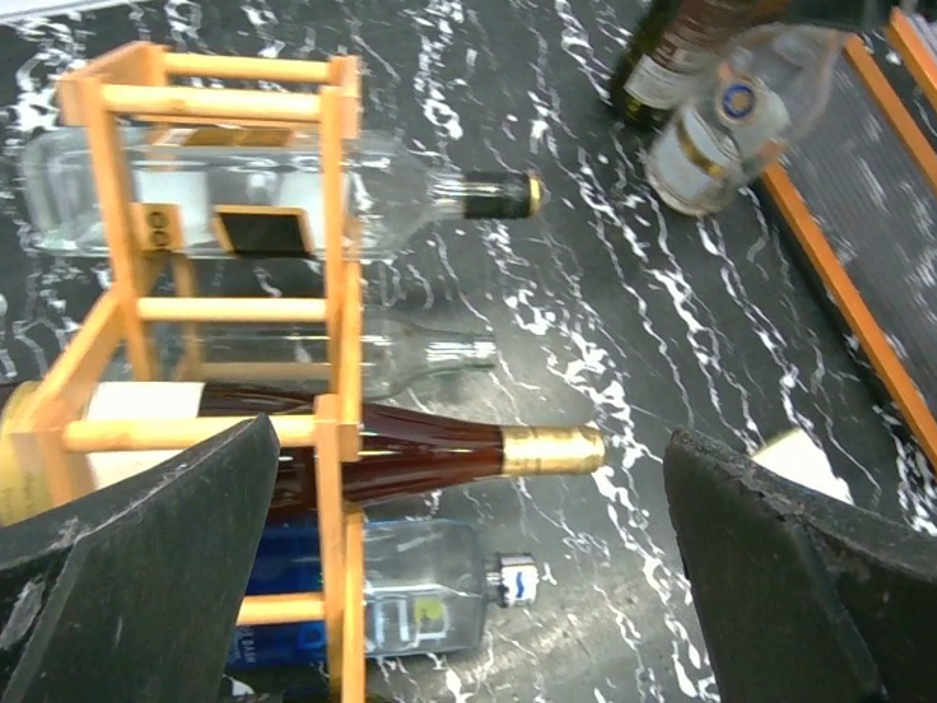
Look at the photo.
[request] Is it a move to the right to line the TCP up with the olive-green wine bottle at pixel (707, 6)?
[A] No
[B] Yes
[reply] [B]
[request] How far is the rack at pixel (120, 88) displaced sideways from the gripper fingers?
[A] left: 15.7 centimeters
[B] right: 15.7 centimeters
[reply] [A]
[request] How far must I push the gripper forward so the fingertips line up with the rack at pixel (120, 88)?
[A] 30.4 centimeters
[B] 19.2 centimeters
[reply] [B]
